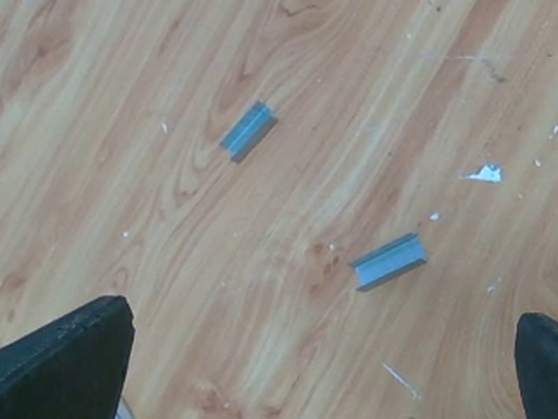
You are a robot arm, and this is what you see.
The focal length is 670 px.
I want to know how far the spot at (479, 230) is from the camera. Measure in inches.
10.8
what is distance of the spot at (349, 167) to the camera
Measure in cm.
31.7
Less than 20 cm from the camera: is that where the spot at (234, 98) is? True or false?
False.
